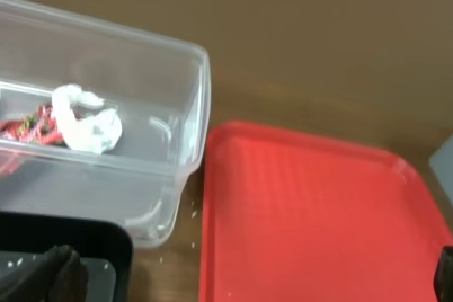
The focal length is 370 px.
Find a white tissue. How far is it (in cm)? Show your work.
Location: (91, 134)
Edges: (57, 128), (114, 109)
Size in pixels = sqrt((114 - 57)^2 + (128 - 109)^2) = 60 px
Physical size ≈ 6.3 cm
Depth = focal length * physical size / size in pixels = 370 * 6.3 / 60 = 38.9 cm
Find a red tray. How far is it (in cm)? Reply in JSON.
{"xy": [326, 236], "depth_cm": 39.0}
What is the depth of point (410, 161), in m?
0.555
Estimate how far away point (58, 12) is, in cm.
36.2
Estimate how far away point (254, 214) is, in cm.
38.1
